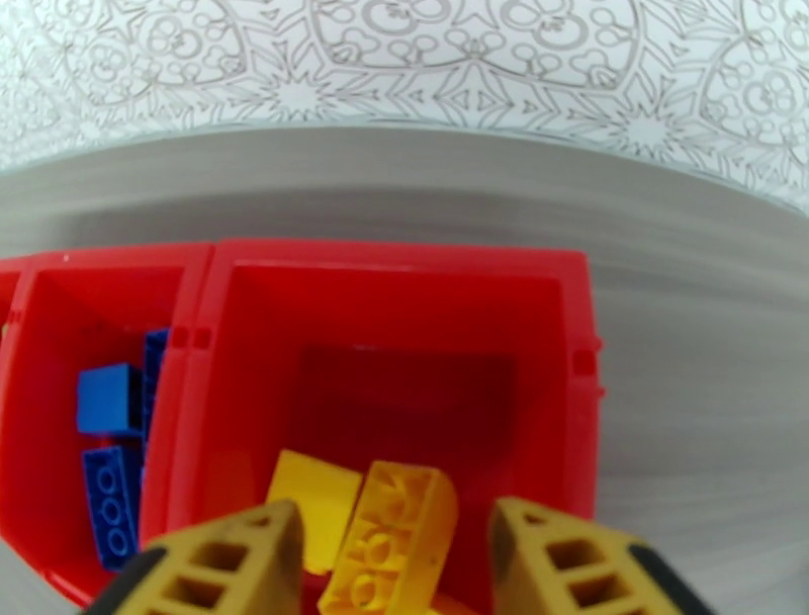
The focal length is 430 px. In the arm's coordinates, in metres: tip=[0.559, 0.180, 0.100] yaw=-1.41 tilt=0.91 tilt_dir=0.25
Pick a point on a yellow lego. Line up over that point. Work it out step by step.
Yellow lego: at (391, 558)
Spot straight below the gripper: (422, 511)
Offset right in the picture ≈ -0.011 m
Offset up in the picture ≈ -0.017 m
Picture right, in the arm's axes = (cos(yaw), sin(yaw)) = (cos(-1.41), sin(-1.41)) = (0.160, -0.987)
Picture up, in the arm's axes = (-sin(yaw), cos(yaw)) = (0.987, 0.160)
Move = offset right · picture right + offset up · picture up = -0.011 · (0.160, -0.987) + (-0.017) · (0.987, 0.160) = (-0.019, 0.008) m
Goal = tip + move = (0.559, 0.180) + (-0.019, 0.008) = (0.540, 0.188) m
Distance to move = √((-0.019)² + 0.008²) = 0.021 m
Already lined up (within 0.02 m)? 0.021 ≥ 0.02, so no
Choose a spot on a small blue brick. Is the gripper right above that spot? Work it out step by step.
Small blue brick: at (110, 393)
Spot straight below the gripper: (422, 511)
Offset right in the picture ≈ -0.146 m
Offset up in the picture ≈ 0.039 m
Picture right, in the arm's axes = (cos(yaw), sin(yaw)) = (cos(-1.41), sin(-1.41)) = (0.160, -0.987)
Picture up, in the arm's axes = (-sin(yaw), cos(yaw)) = (0.987, 0.160)
Move = offset right · picture right + offset up · picture up = -0.146 · (0.160, -0.987) + 0.039 · (0.987, 0.160) = (0.015, 0.150) m
Goal = tip + move = (0.559, 0.180) + (0.015, 0.150) = (0.574, 0.330) m
Distance to move = √(0.015² + 0.150²) = 0.151 m
Lined up (within 0.02 m)? 0.151 ≥ 0.02, so no
